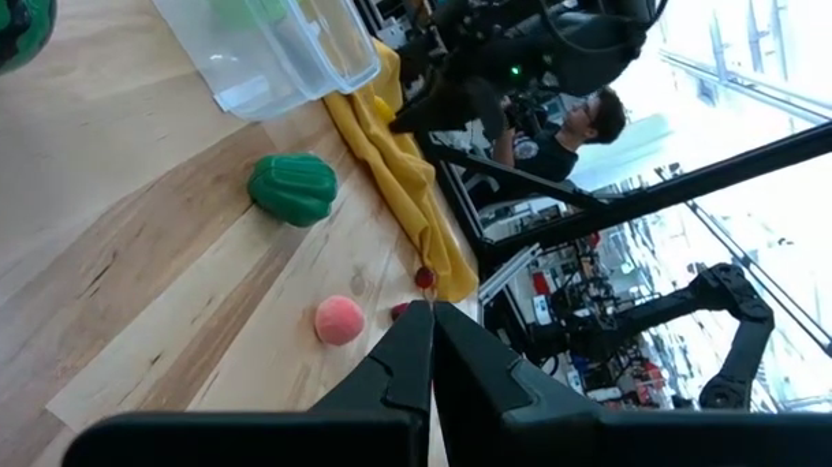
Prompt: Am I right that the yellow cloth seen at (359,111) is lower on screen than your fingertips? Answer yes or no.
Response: No.

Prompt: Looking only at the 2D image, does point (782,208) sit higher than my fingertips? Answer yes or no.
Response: Yes.

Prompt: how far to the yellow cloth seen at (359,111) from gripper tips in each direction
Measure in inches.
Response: Left by 2.1 inches, up by 1.2 inches, forward by 15.8 inches.

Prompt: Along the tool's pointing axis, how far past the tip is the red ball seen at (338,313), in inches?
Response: 6.8 inches.

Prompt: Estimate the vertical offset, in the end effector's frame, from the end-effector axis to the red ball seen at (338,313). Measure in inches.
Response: Down by 3.5 inches.

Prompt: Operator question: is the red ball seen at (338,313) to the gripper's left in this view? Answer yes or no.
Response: Yes.

